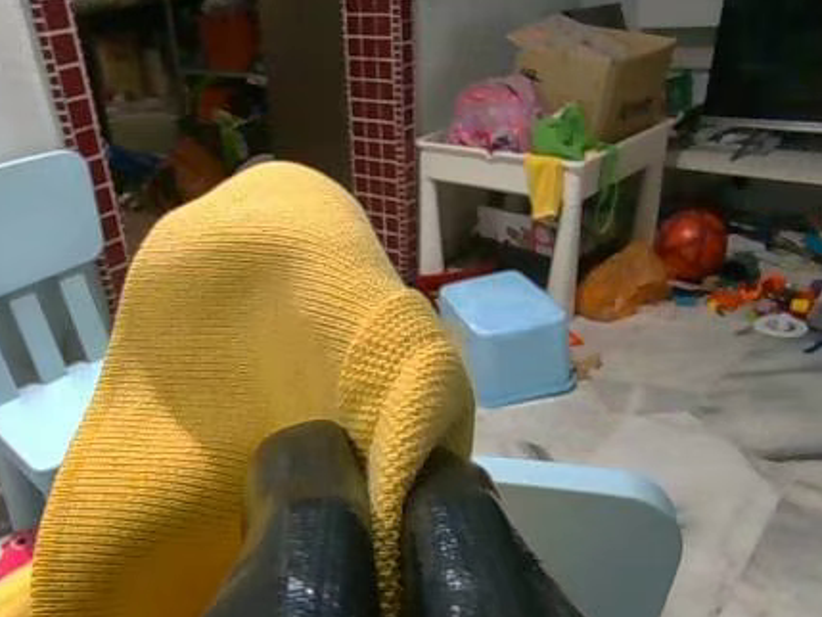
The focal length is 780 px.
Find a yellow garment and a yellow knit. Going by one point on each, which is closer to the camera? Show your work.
Yellow garment: pixel (545, 171), depth ≈ 162.5 cm
Yellow knit: pixel (267, 317), depth ≈ 10.5 cm
Comparison: 10.5 < 162.5
Answer: yellow knit
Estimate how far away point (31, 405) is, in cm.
117.8
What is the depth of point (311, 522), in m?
0.07
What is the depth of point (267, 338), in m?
0.10
